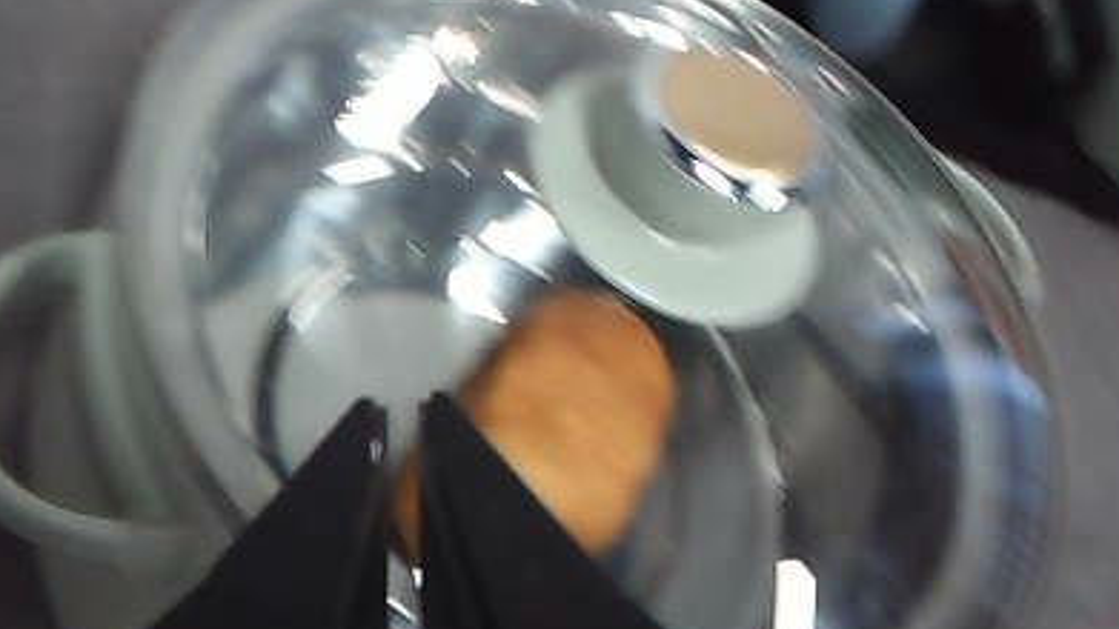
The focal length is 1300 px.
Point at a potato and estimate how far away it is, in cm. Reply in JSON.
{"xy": [573, 424], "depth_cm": 32.5}
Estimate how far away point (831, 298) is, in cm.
39.3
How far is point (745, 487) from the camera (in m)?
0.409
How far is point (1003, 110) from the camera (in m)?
0.644
